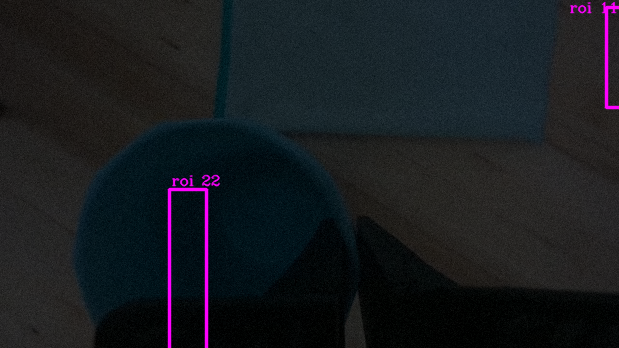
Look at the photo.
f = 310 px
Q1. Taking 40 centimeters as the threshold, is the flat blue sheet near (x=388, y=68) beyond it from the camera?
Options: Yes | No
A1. No

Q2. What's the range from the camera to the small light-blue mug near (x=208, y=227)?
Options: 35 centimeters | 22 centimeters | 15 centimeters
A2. 15 centimeters

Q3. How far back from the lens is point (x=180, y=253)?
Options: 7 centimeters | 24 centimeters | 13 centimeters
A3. 13 centimeters

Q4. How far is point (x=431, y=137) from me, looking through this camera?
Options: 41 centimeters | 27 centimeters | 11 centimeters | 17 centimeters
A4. 17 centimeters

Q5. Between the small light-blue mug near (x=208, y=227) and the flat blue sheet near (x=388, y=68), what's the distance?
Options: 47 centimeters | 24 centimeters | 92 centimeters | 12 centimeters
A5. 12 centimeters

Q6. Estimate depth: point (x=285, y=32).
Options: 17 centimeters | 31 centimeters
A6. 17 centimeters

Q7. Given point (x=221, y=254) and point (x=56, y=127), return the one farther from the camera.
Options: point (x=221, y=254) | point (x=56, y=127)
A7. point (x=56, y=127)

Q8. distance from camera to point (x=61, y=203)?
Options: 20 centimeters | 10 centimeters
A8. 20 centimeters

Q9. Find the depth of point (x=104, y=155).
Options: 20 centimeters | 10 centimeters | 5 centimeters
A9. 20 centimeters

